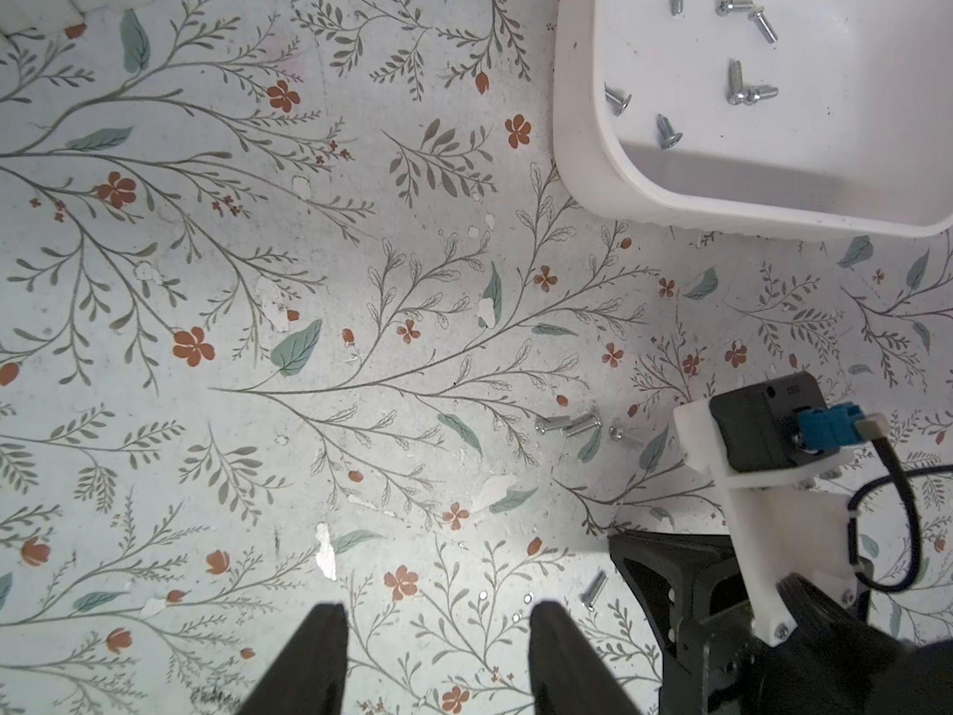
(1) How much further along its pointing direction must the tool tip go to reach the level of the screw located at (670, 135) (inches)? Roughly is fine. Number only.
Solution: 9
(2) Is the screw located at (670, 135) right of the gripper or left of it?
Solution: right
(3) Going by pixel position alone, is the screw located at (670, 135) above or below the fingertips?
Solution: above
